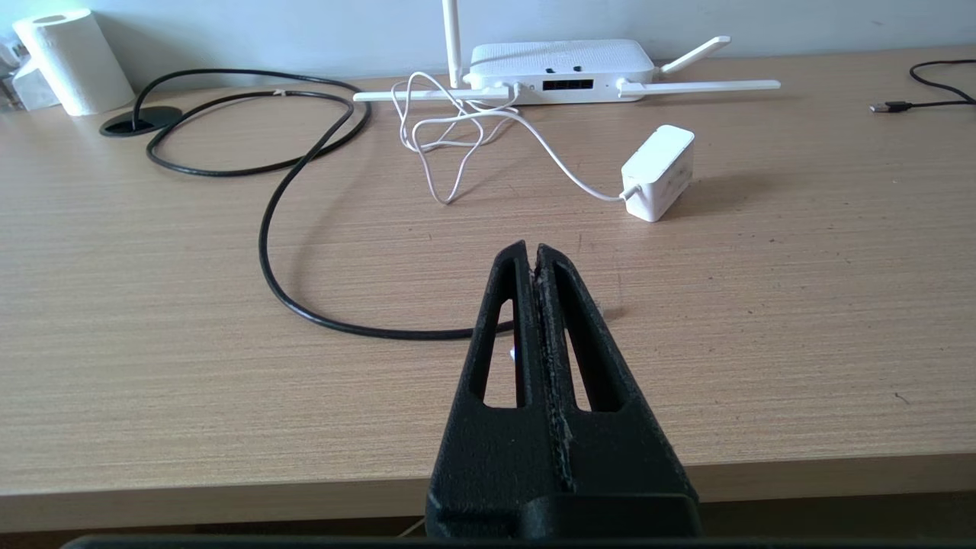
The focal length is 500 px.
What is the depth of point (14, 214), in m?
0.44
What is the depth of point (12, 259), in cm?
38.7
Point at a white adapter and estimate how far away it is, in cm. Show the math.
Position in the image: (659, 173)
Edge pixels: (626, 209), (693, 133)
Size in pixels = √((693 − 626)² + (209 − 133)²) = 101 px
True size ≈ 7.2 cm
Distance = focal length × true size ÷ size in pixels = 500 × 7.2 ÷ 101 = 35.6 cm
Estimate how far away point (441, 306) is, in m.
0.32
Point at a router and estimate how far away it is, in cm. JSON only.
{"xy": [559, 64], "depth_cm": 57.4}
